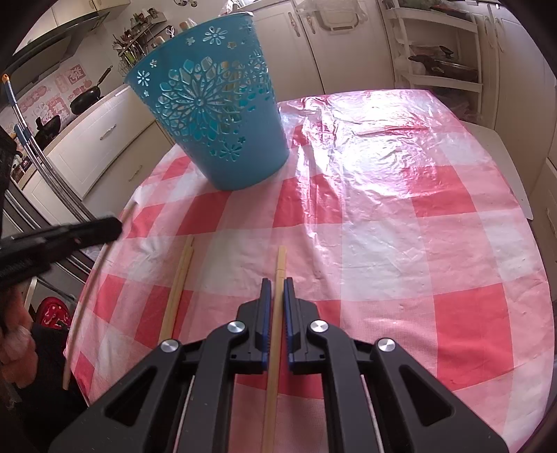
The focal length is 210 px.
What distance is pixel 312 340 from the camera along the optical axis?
0.08 meters

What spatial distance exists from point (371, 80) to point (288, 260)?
106.3cm

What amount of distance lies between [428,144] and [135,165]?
1432mm

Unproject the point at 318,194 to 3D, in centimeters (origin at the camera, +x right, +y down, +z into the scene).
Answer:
(3.3, -3.2, 17.2)

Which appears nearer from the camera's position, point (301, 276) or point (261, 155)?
point (301, 276)

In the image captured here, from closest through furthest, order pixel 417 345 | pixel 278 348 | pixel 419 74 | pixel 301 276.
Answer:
pixel 417 345
pixel 278 348
pixel 301 276
pixel 419 74

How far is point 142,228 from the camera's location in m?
0.24

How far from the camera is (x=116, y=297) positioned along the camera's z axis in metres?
0.18

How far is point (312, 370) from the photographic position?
0.07 m

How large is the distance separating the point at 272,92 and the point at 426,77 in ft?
2.57

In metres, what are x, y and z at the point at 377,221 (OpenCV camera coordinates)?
(0.069, -0.008, 0.138)

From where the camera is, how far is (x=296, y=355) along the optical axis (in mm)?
69

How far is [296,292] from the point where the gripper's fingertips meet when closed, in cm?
1.0

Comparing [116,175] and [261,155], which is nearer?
[261,155]

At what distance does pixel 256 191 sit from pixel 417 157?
0.16 m

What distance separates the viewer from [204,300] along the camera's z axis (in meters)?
0.14

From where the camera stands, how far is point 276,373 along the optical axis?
0.10m

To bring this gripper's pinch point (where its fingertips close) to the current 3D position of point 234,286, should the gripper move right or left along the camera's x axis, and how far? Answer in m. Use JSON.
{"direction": "left", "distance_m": 0.032}

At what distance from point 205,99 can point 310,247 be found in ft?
0.44

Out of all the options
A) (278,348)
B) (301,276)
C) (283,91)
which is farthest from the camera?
(283,91)

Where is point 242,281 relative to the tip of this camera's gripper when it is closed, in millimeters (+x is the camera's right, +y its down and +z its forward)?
(-26, -3, 17)

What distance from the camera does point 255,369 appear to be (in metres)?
0.07

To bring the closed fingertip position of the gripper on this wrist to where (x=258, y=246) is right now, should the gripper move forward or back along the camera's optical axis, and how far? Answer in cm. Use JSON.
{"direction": "forward", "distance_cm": 3.1}

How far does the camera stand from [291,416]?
8.0 cm

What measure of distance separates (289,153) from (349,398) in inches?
8.82

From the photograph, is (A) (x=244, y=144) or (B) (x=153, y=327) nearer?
(B) (x=153, y=327)

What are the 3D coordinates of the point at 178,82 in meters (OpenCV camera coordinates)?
(-0.073, -0.110, 0.115)
